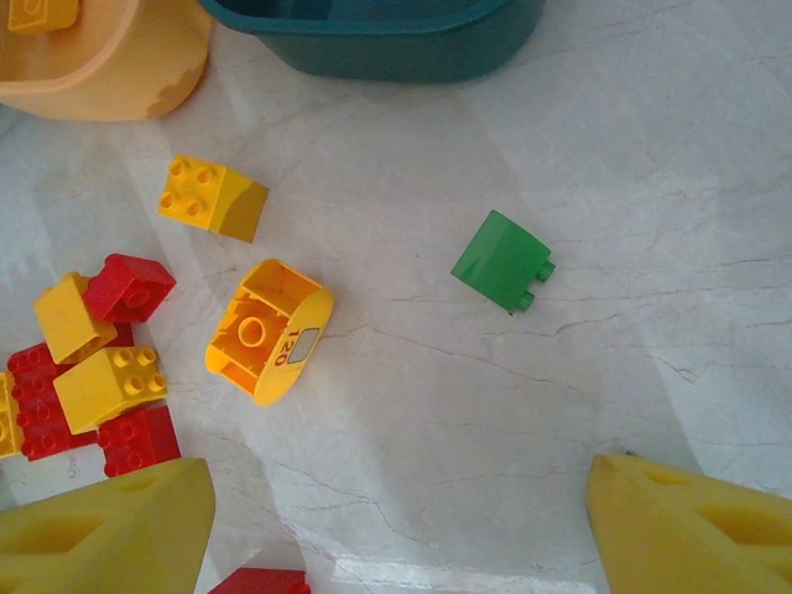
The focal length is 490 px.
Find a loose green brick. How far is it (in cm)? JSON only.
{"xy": [500, 262], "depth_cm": 20.2}
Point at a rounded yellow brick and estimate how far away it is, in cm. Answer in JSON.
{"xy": [267, 331], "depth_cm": 21.3}
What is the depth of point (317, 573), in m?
0.24
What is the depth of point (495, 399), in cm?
22.3
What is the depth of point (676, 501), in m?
0.07
